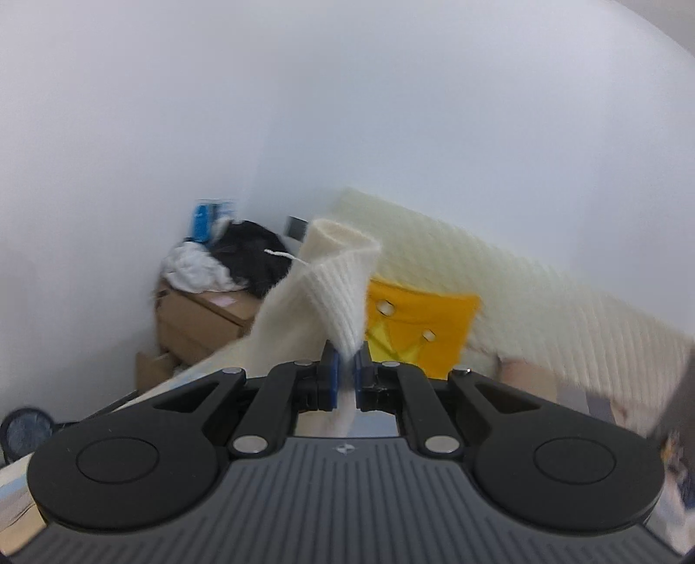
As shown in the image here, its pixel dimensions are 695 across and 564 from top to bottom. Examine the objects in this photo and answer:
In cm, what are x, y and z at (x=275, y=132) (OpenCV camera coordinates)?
(-32.2, -62.5, 132.6)

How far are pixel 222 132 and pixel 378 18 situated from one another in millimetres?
829

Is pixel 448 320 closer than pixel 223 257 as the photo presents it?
Yes

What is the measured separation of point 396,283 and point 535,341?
1.886 feet

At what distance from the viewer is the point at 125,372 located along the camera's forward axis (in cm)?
105.9

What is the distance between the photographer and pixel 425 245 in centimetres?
112.5

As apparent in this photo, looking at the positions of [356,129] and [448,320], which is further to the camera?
[356,129]

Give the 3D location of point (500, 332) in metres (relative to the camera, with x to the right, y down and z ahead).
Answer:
(0.554, 0.220, 1.069)

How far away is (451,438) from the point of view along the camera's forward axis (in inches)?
2.39

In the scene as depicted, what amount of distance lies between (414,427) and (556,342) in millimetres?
1236

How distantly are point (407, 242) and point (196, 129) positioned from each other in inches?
34.58

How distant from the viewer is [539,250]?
1074 mm

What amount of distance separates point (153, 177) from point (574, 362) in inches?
65.71

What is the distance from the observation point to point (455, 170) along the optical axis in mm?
1132

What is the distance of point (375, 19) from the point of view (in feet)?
3.549

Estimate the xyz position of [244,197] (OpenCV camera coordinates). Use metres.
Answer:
(-0.478, -0.344, 1.417)

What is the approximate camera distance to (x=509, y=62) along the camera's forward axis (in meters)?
0.972

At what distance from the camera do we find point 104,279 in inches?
34.09

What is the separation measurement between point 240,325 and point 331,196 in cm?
62.8

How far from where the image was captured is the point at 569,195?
1.008m
